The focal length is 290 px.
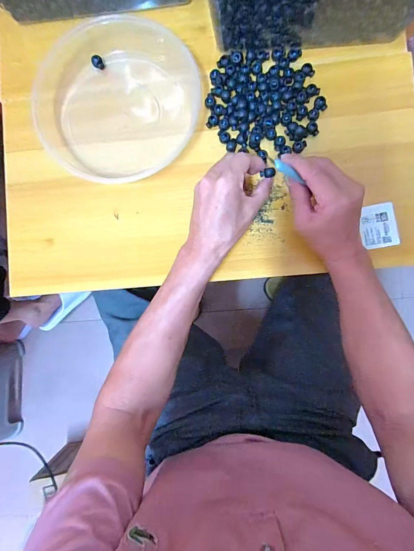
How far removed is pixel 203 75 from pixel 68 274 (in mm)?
354

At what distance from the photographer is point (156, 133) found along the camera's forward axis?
434 millimetres

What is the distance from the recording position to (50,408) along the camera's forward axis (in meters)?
0.980

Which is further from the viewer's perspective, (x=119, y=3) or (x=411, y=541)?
(x=119, y=3)

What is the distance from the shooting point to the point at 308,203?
340mm

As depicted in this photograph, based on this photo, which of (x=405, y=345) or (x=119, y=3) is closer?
(x=405, y=345)

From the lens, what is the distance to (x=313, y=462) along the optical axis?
1.139 ft

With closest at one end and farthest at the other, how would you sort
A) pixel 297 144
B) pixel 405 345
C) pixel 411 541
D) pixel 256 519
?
pixel 411 541
pixel 256 519
pixel 405 345
pixel 297 144

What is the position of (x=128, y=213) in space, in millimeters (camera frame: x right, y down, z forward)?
(-115, -90, 429)

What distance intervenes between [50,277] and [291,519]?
16.10 inches

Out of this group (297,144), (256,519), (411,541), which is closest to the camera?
(411,541)

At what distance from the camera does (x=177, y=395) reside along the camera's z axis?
1.780 ft

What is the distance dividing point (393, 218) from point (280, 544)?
0.387 m

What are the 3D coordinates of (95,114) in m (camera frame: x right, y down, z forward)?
(-0.168, -0.243, 0.441)

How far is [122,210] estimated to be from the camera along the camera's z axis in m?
0.428

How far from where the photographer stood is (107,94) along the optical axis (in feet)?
1.441

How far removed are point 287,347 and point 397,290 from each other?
0.729 meters

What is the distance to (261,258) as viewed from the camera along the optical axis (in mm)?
412

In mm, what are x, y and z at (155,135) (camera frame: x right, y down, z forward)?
(-77, -208, 434)

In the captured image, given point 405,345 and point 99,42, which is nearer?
point 405,345

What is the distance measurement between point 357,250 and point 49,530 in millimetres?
410

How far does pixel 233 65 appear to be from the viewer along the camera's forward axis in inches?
16.31

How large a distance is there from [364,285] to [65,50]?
0.506 meters
